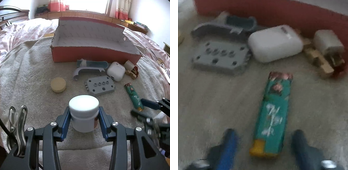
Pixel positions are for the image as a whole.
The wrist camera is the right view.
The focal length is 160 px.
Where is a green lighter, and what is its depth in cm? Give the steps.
Position in the image: (274, 118)
Endpoints: (259, 112), (287, 118)
Size in pixels = √((287 − 259)² + (118 − 112)²) = 29 px
Actual size ≈ 2.3 cm
Distance = focal length × actual size / size in pixels = 160 × 2.3 / 29 = 12.7 cm
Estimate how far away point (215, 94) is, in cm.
14.8
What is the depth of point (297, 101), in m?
0.142
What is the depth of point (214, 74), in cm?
16.1
